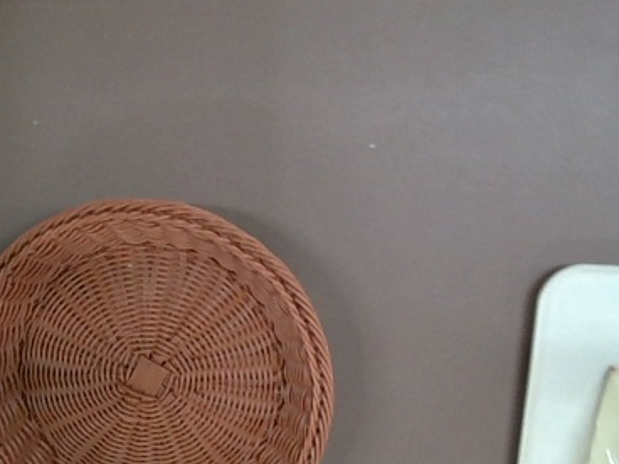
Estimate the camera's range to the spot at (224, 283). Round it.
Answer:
Close to 51 cm.
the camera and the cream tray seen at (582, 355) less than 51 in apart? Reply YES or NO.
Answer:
YES
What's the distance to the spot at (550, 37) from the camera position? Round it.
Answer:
About 52 cm from the camera.
